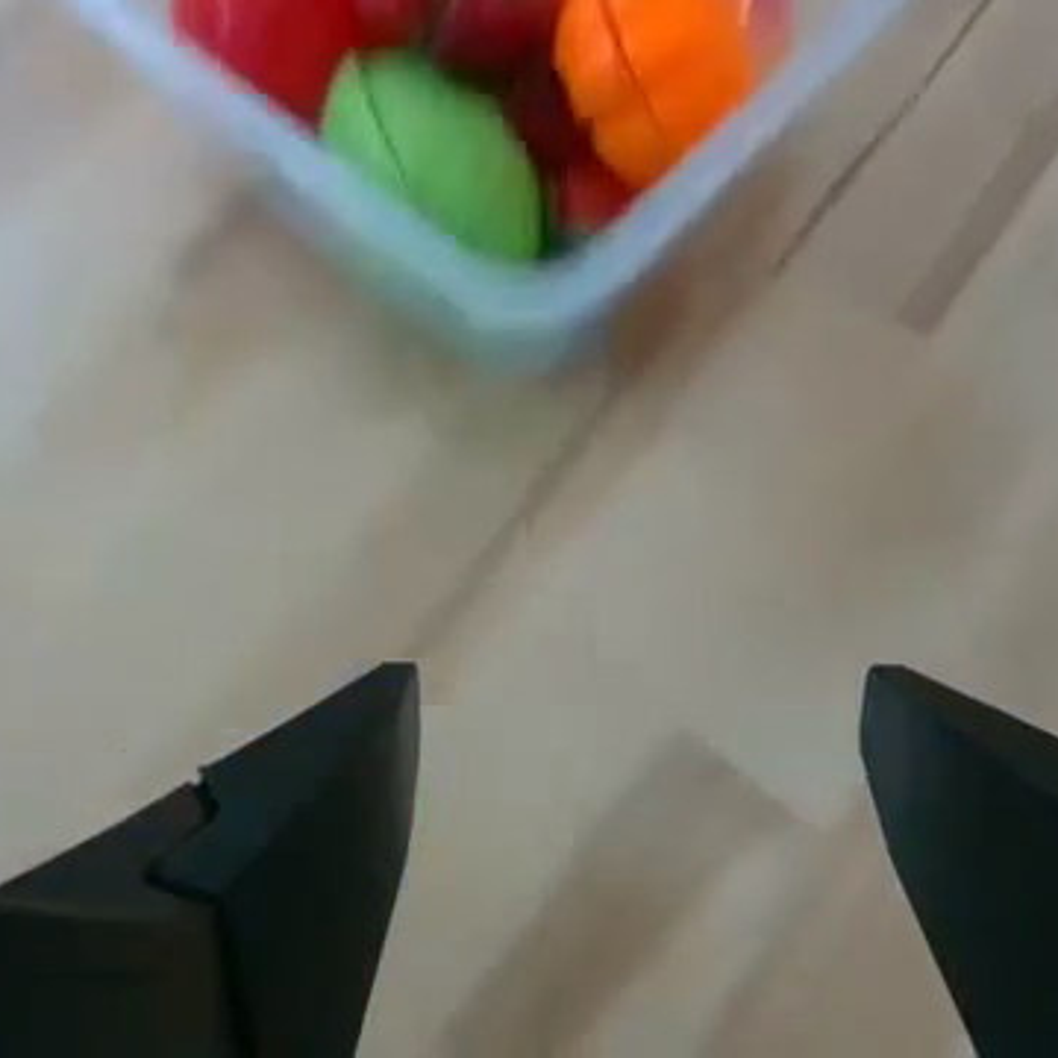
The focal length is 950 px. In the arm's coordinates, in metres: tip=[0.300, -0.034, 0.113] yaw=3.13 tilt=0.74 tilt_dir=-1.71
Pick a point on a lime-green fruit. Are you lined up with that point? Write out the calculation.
Lime-green fruit: at (409, 121)
Where the gripper would land if it went straight down: (547, 812)
Error right in the image ≈ -0.037 m
Error up in the image ≈ 0.142 m
Image right, in the arm's axes = (cos(yaw), sin(yaw)) = (cos(3.13), sin(3.13)) = (-1.000, 0.012)
Image up, in the arm's axes = (-sin(yaw), cos(yaw)) = (-0.012, -1.000)
Move = error right * image right + error up * image up = -0.037 * (-1.000, 0.012) + 0.142 * (-0.012, -1.000) = (0.035, -0.142) m
Goal = tip + move = (0.300, -0.034) + (0.035, -0.142) = (0.335, -0.176) m
Distance to move = sqrt(0.035^2 + (-0.142)^2) = 0.146 m
Lined up (within 0.02 m)? 0.146 >= 0.02, so no
